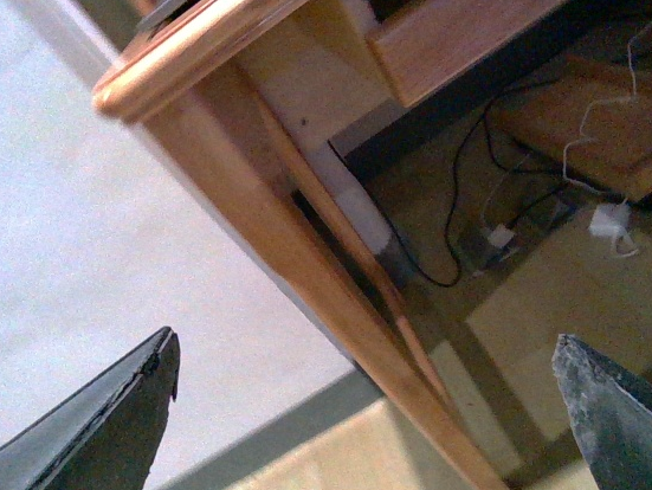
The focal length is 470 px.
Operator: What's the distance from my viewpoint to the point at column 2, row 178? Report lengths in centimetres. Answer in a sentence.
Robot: Its depth is about 53.5cm.
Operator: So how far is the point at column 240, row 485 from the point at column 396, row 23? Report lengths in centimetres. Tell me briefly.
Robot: Looks like 94.4cm.
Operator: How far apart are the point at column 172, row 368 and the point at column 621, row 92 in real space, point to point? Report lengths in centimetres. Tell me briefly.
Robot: Roughly 119.7cm.
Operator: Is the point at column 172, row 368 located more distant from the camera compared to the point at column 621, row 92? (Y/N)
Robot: N.
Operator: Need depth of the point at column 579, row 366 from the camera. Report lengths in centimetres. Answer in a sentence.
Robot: The camera is 9.3cm from the point at column 579, row 366.
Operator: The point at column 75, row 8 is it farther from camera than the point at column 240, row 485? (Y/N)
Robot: N.
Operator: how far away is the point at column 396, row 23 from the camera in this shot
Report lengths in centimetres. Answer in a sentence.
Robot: It's roughly 24.9cm from the lens.
